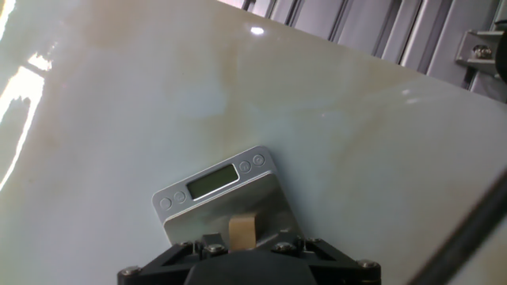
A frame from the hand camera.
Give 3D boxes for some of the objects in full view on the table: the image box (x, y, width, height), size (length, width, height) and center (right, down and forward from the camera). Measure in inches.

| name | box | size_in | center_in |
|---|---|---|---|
| silver digital scale | [152, 146, 150, 98] | [4.0, 2.9, 0.6] | [-1.0, 2.1, 11.6] |

